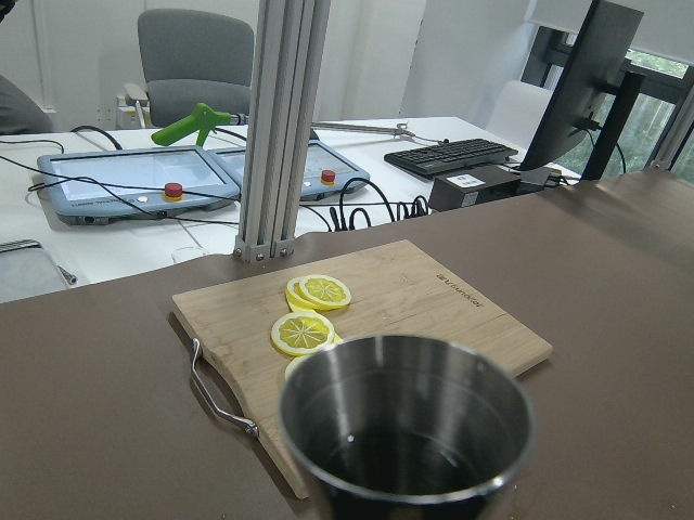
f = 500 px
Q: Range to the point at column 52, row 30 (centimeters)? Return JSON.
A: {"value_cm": 197.5}
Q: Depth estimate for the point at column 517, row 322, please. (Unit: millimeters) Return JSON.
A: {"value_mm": 571}
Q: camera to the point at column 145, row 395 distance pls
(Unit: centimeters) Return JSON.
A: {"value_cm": 40.8}
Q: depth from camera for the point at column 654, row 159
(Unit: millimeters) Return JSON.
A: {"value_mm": 1311}
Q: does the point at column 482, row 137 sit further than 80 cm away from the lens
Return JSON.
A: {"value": true}
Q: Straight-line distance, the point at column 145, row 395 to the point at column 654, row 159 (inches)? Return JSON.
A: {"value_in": 54.1}
